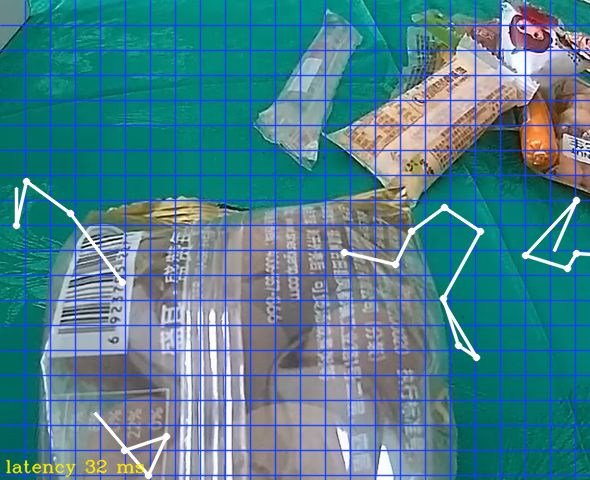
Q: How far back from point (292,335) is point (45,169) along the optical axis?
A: 0.114 m
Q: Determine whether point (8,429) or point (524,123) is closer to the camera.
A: point (8,429)
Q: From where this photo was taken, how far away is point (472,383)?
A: 0.134 m
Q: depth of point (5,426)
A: 0.113 m
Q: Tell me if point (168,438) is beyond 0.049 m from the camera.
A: yes
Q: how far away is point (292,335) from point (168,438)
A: 0.024 m
